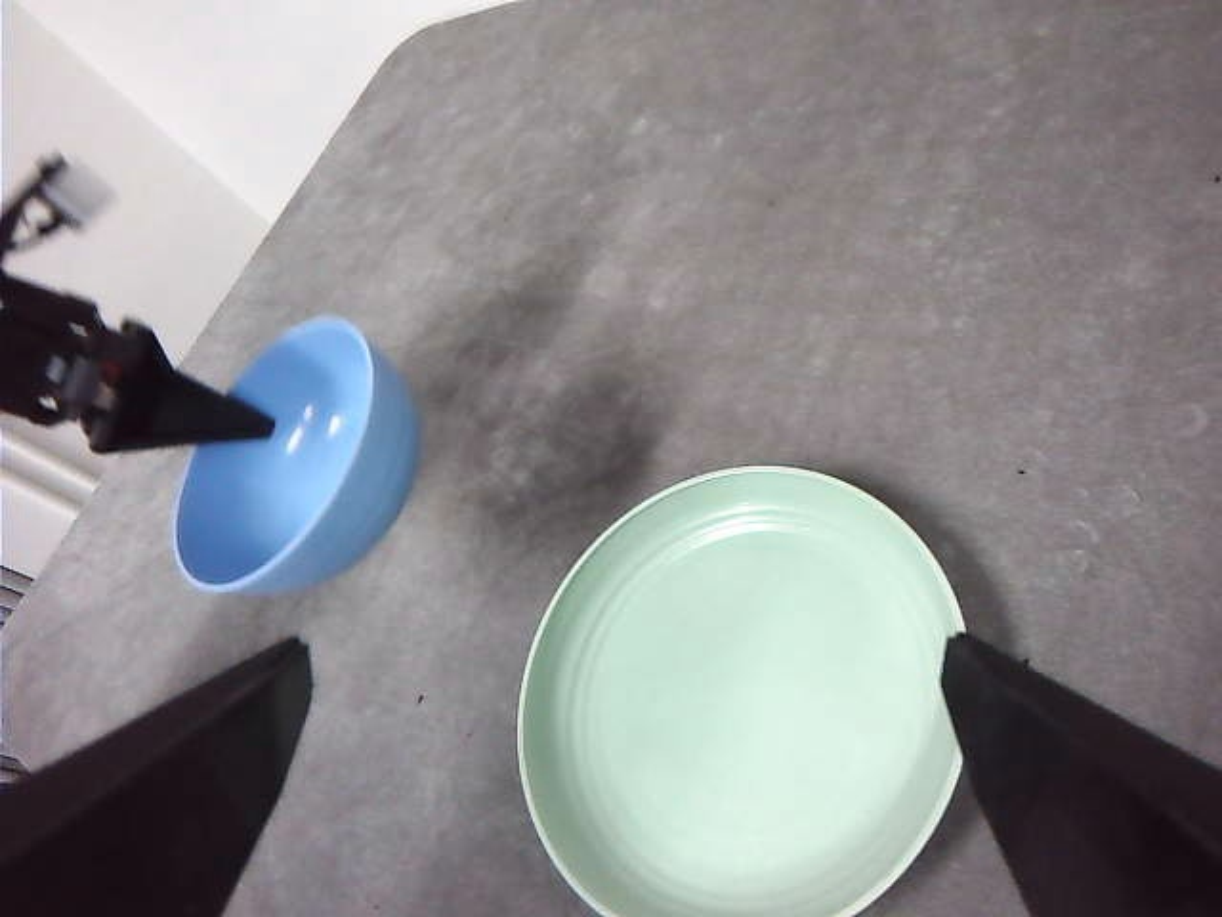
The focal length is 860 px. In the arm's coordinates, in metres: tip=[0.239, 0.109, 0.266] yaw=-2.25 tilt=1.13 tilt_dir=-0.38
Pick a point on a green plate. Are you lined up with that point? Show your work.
Green plate: pixel (745, 698)
Where the gripper would land, going straight down: below the picture
Gap right in the picture ~ -0.079 m
Gap up in the picture ~ 0.094 m
Picture right, in the arm's axes = (cos(yaw), sin(yaw)) = (cos(-2.25), sin(-2.25)) = (-0.628, -0.778)
Picture up, in the arm's axes = (-sin(yaw), cos(yaw)) = (0.778, -0.628)
Move = gap right * picture right + gap up * picture up = -0.079 * (-0.628, -0.778) + 0.094 * (0.778, -0.628) = (0.123, 0.002) m
Target = tip + move = (0.239, 0.109) + (0.123, 0.002) = (0.362, 0.111) m
Length of the move = sqrt(0.123**2 + 0.002**2) = 0.123 m
Lined up (within 0.02 m)? 0.123 >= 0.02, so no
